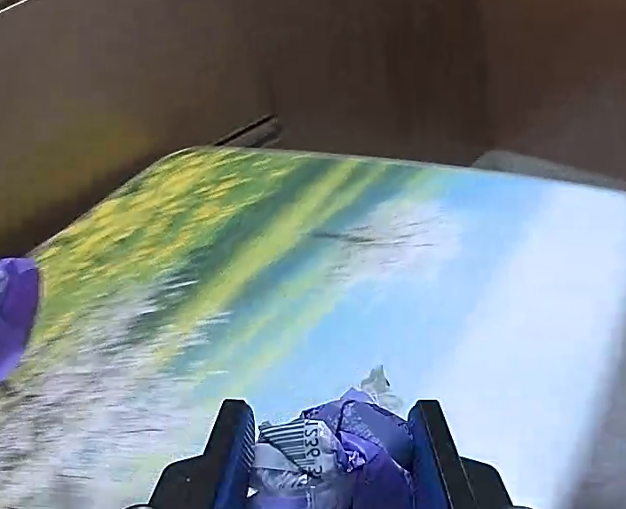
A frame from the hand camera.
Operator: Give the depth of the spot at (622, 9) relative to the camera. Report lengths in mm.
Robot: Close to 853 mm.
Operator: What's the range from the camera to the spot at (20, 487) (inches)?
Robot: The spot at (20, 487) sits about 11.8 in away.
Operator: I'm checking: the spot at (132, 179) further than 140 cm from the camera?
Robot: No.
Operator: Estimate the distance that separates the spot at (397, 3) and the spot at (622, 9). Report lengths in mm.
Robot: Looks like 442 mm.
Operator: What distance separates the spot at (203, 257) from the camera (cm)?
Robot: Approximately 47.7 cm.
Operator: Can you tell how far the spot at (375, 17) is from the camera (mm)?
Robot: I'd say 920 mm.
